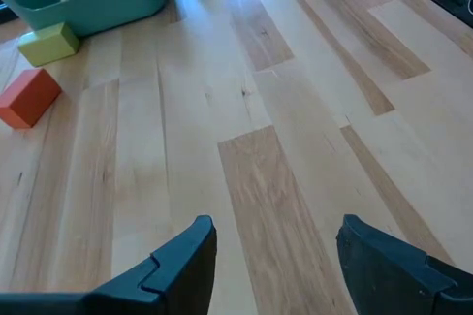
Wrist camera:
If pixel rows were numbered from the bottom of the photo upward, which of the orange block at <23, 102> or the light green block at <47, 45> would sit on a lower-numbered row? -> the orange block
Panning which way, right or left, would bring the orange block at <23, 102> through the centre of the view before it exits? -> left
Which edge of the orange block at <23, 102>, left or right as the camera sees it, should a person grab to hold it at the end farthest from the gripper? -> left
